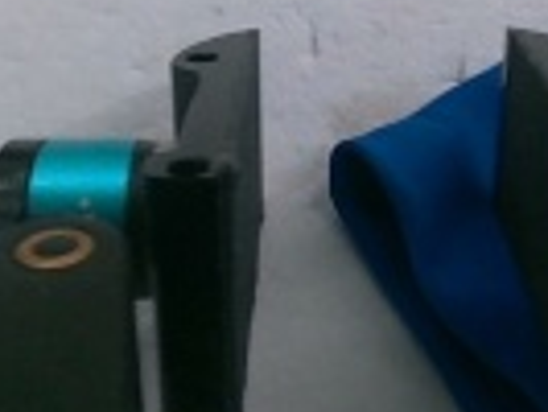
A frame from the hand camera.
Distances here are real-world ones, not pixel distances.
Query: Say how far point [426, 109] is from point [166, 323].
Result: Estimated: 5 centimeters.
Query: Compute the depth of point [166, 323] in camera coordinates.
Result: Somewhere near 8 centimeters.
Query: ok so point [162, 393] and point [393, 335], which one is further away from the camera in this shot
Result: Point [393, 335], it's more distant.
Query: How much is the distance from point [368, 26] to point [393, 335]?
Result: Roughly 4 centimeters.
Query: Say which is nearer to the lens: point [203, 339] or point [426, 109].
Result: Point [203, 339].
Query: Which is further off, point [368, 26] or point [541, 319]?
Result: Point [368, 26] is further.
